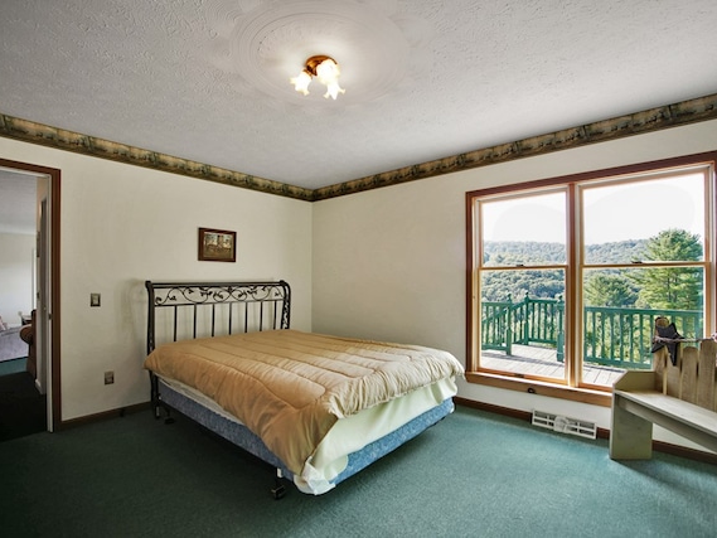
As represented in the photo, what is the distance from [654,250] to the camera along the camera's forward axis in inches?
106

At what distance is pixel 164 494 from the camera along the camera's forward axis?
2020 mm

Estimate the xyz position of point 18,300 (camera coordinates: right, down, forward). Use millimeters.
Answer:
(-8119, 753, 8024)

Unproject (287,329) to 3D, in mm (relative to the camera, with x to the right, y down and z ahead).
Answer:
(-896, 768, 4296)

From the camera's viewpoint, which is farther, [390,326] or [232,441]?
[390,326]

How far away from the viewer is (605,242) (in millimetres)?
2874

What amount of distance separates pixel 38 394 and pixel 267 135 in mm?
3825

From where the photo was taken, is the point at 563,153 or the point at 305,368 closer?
the point at 305,368

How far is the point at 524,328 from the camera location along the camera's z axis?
11.3 feet

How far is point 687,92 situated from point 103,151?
463cm

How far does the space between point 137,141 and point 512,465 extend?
409cm

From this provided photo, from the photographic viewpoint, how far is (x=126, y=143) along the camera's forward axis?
3171 mm

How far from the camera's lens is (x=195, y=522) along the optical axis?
1.79 meters

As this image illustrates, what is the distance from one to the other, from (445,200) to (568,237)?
120cm

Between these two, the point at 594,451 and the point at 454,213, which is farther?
the point at 454,213

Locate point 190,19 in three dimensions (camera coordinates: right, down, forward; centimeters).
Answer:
(-80, -119, 162)

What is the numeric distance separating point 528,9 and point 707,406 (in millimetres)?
2625

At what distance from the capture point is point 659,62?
197 centimetres

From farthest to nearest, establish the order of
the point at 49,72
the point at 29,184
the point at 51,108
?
the point at 29,184 > the point at 51,108 > the point at 49,72

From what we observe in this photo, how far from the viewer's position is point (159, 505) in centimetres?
192

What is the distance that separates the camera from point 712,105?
2.38 m

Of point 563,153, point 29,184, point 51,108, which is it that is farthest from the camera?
point 29,184

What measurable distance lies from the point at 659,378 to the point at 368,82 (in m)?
2.91
